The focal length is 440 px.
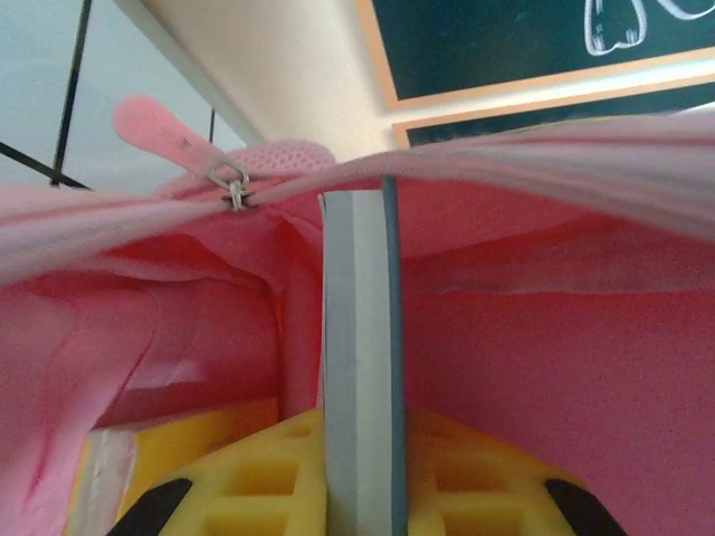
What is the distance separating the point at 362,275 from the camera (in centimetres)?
6.6

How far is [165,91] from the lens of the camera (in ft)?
0.79

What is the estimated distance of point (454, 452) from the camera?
7.1cm

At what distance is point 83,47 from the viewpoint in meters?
0.19

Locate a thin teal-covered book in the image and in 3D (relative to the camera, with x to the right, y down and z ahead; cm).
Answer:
(358, 302), at (0.0, 0.5, 6.5)

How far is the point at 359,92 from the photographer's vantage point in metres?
0.34

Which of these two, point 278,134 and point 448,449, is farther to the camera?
point 278,134

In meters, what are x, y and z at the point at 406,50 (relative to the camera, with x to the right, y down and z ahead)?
(0.035, -0.152, 0.305)

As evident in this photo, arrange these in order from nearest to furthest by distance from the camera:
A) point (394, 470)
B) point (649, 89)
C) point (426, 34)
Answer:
point (394, 470) < point (426, 34) < point (649, 89)

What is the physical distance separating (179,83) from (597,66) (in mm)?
293

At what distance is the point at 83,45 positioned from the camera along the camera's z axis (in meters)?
0.19

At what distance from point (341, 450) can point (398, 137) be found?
380mm

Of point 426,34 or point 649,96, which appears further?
point 649,96

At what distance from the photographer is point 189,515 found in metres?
0.06

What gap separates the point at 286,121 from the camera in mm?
369

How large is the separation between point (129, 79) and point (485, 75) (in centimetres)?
24.5

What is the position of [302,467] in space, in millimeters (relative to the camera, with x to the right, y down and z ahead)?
(-8, 30, 67)

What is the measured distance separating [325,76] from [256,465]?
306mm
